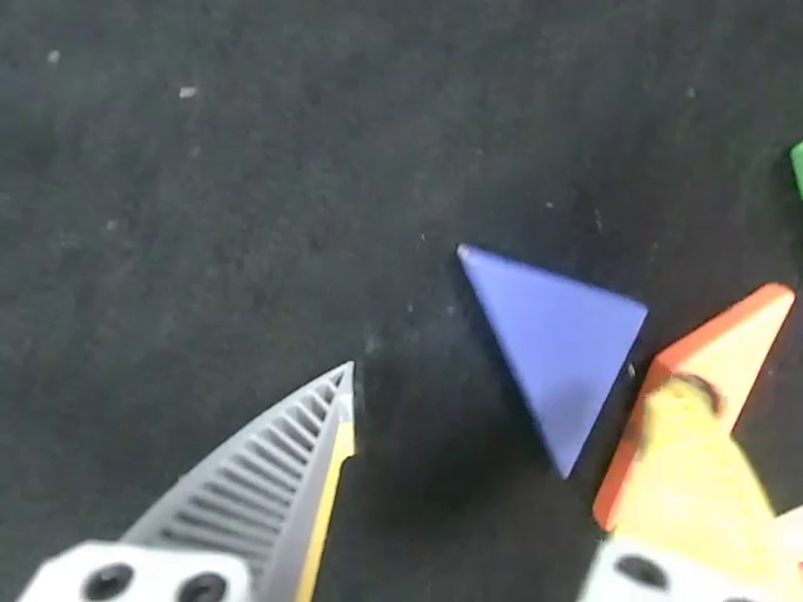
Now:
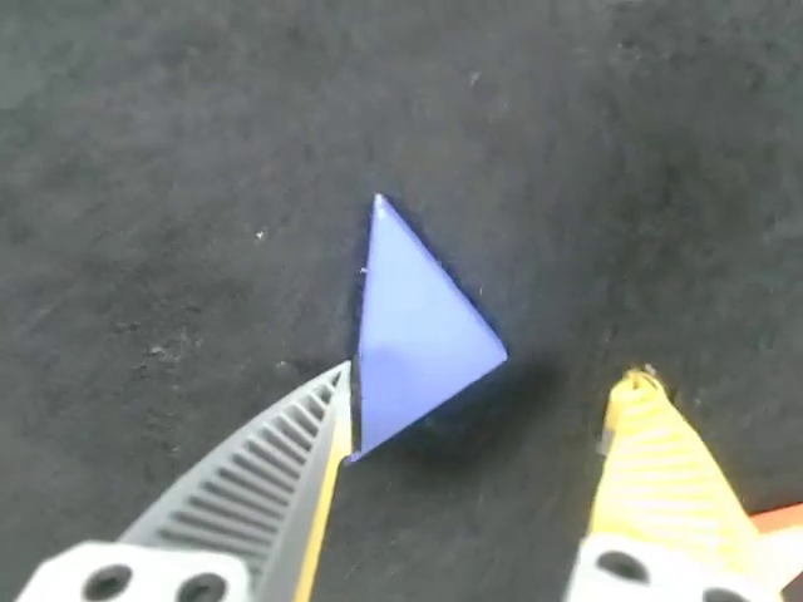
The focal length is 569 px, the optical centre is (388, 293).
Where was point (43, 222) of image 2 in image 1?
out of view
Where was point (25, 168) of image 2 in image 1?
out of view
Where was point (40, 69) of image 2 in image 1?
out of view
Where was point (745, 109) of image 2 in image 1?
out of view
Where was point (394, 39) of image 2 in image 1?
out of view
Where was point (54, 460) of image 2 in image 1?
out of view
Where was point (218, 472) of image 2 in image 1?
on the gripper
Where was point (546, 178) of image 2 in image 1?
out of view
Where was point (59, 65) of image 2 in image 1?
out of view
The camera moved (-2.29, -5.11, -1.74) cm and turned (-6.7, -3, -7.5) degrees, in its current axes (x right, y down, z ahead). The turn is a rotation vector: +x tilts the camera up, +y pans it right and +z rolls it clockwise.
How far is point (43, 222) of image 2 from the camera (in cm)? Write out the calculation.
In image 1: out of view, so can't triangulate
Estimated depth ≈ 12.1 cm
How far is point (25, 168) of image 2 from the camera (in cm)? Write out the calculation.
In image 1: out of view, so can't triangulate
Estimated depth ≈ 11.6 cm
